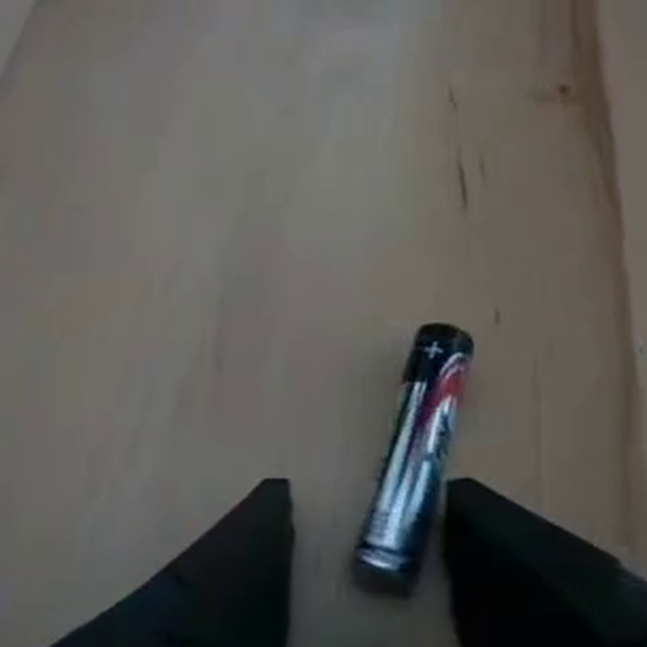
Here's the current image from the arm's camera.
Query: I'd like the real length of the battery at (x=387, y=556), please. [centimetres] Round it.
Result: Approx. 4 centimeters
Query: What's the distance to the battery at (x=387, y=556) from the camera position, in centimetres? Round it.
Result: Approx. 9 centimeters
